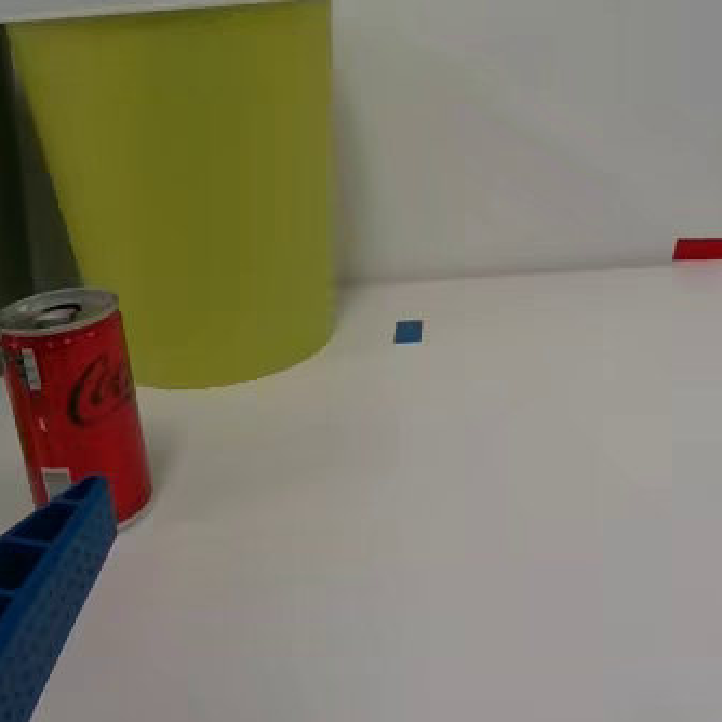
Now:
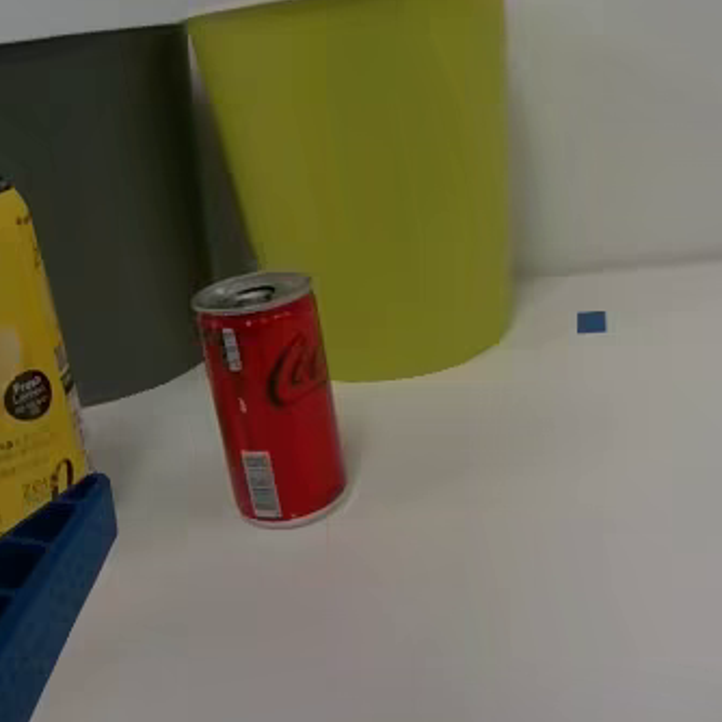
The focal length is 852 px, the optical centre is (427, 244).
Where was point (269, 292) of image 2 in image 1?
[74, 311]
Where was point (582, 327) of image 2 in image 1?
[400, 336]
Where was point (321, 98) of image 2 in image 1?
[141, 112]
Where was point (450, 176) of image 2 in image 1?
[272, 192]
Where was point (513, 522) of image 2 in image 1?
[309, 532]
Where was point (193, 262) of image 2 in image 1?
[10, 265]
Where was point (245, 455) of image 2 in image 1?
[45, 471]
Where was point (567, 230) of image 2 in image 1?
[394, 240]
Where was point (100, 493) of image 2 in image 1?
on the gripper
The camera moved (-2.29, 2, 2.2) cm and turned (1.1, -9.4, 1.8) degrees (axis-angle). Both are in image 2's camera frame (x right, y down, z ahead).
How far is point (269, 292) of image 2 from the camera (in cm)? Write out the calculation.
Match in image 1: (74, 311)
Lens distortion: small
Without the rotation = (74, 311) rotated by (-1.1, 9.4, -1.8) degrees = (231, 332)
Shift in y = 332 - 292 = 40 px
Pixels from centre = 332 - 244 = 88 px
Depth = (focal length × move down - pixels from centre × move ahead) / shift = (852 × 2 - 88 × 2.2) / 40 = (1704 - 193.6) / 40 = 1510.4 / 40 = 37.8 cm
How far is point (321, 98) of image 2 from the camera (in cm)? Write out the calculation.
Match in image 1: (141, 112)
Lens distortion: small
Without the rotation = (141, 112) rotated by (-1.1, 9.4, -1.8) degrees = (287, 140)
Shift in y = 140 - 98 = 42 px
Pixels from centre = 140 - 244 = -104 px
Depth = (focal length × move down - pixels from centre × move ahead) / shift = (852 × 2 - (-104) × 2.2) / 42 = (1704 - (-228.8)) / 42 = 1932.8 / 42 = 46.0 cm
